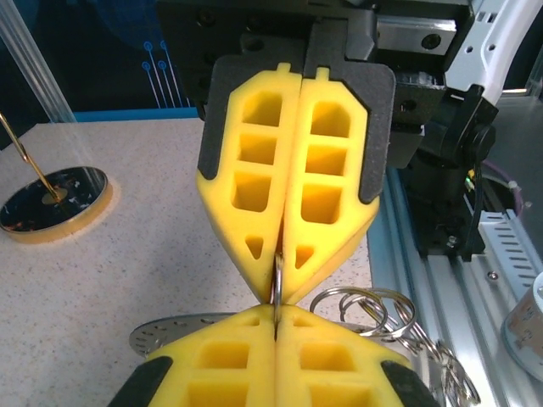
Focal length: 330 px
pixel (244, 335) distance to camera = 7.2 centimeters
pixel (475, 177) depth estimate = 36.7 centimeters
distance from camera to pixel (246, 230) = 8.7 centimeters
sensor-to-pixel (164, 69) distance = 70.3 centimeters
estimated depth of pixel (113, 256) = 41.6 centimeters
